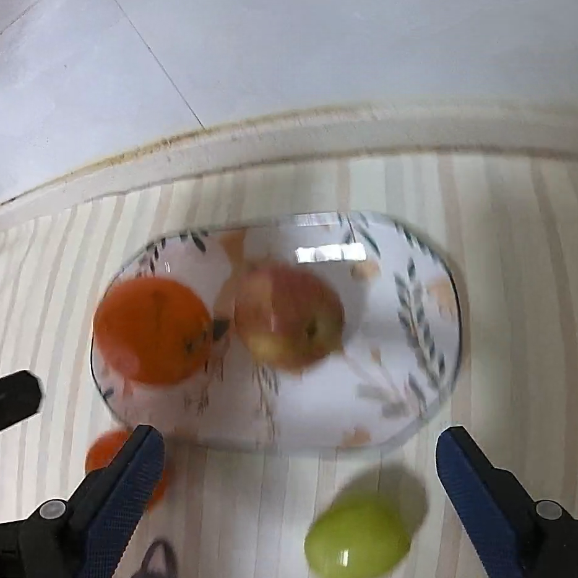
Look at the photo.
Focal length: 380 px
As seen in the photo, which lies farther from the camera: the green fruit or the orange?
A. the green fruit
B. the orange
B
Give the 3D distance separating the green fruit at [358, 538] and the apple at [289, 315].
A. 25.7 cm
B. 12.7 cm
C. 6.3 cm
B
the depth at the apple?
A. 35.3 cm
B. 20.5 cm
B
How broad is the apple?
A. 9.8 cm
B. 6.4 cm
B
